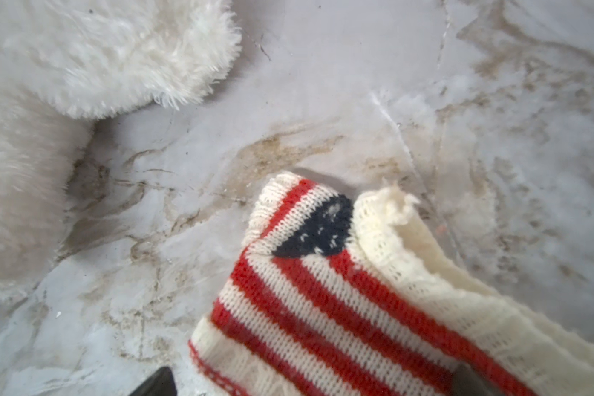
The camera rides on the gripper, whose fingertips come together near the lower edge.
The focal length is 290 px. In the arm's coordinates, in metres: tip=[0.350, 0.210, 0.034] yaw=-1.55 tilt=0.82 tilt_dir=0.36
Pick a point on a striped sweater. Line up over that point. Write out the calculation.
Striped sweater: pixel (334, 338)
Where the gripper would land: (321, 374)
Gap right in the picture: about 0.005 m
Gap up in the picture: about 0.011 m
Picture right, in the arm's axes = (cos(yaw), sin(yaw)) = (cos(-1.55), sin(-1.55)) = (0.021, -1.000)
Picture up, in the arm's axes = (-sin(yaw), cos(yaw)) = (1.000, 0.021)
Move = gap right * picture right + gap up * picture up = 0.005 * (0.021, -1.000) + 0.011 * (1.000, 0.021) = (0.011, -0.005) m
Target = tip + move = (0.350, 0.210) + (0.011, -0.005) = (0.361, 0.205) m
Distance to move = sqrt(0.011^2 + (-0.005)^2) = 0.012 m
Lined up already (within 0.02 m)? 0.012 < 0.02, so yes
